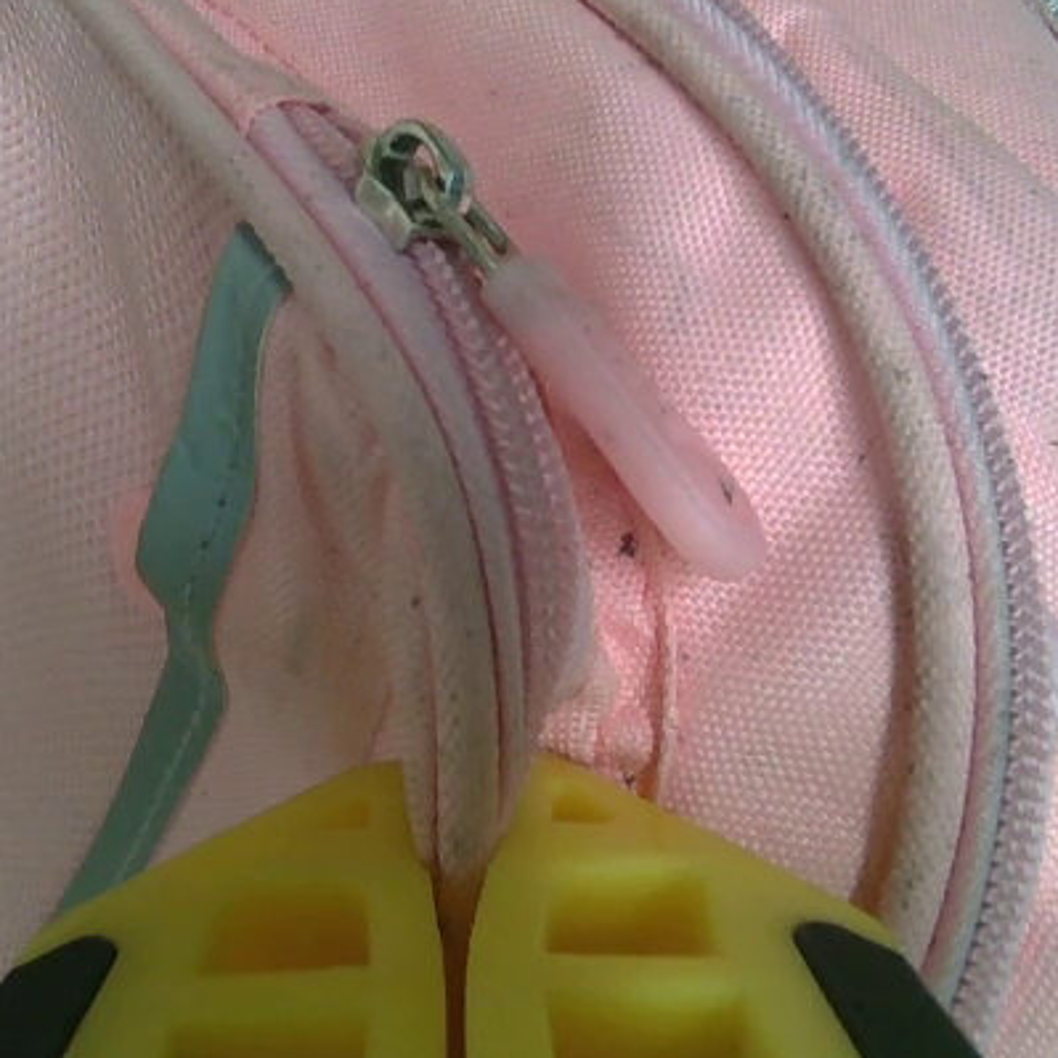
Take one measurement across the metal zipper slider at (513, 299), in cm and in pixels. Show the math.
Physical size: about 4.6 cm
Edge pixels: (374, 138), (748, 571)
Size in pixels = sqrt((748 - 374)^2 + (571 - 138)^2) = 572 px
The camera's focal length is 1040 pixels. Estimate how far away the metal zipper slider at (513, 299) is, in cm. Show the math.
Distance from the camera = focal length * physical size / size in pixels = 1040 * 4.6 / 572 = 8.4 cm
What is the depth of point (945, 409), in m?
0.087
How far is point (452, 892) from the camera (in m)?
0.070
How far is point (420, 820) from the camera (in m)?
0.077
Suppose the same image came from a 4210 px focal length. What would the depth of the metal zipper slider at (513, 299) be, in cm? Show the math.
Distance from the camera = focal length * physical size / size in pixels = 4210 * 4.6 / 572 = 33.9 cm
